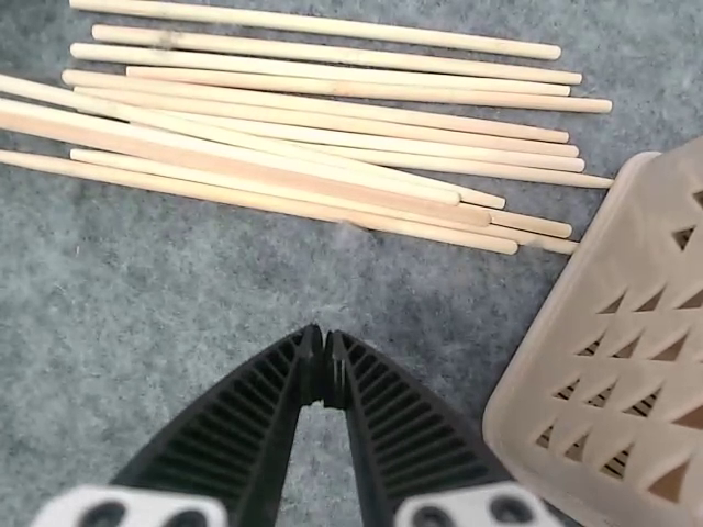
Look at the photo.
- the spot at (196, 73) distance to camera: 0.192m.
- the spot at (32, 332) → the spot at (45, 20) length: 0.118m.
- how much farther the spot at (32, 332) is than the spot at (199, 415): 0.078m.
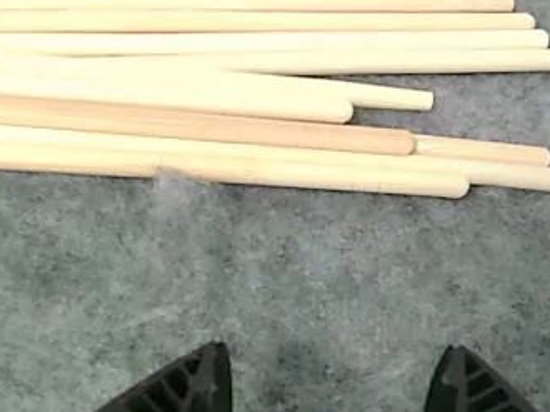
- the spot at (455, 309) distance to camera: 0.163m.
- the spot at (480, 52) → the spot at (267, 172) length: 0.063m.
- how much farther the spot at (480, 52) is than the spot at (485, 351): 0.027m.
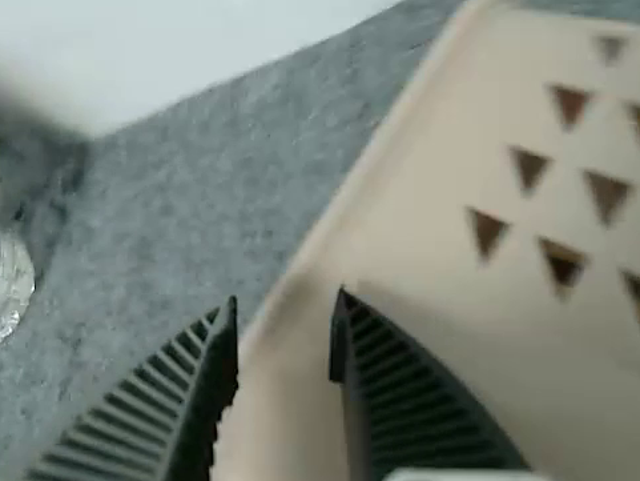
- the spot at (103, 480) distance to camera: 0.079m.
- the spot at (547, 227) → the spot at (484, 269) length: 0.016m.
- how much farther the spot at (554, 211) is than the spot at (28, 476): 0.055m.
